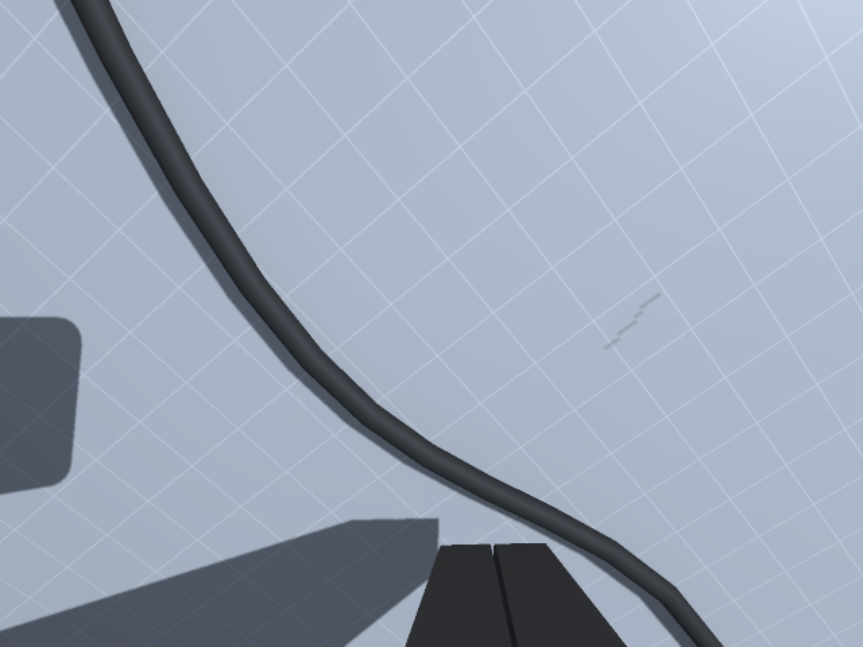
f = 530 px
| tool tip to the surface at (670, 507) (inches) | 1.5 |
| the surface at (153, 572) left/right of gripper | left |
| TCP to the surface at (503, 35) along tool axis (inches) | 0.6 |
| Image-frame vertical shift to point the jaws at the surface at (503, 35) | up |
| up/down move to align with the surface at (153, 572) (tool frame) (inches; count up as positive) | -0.5 |
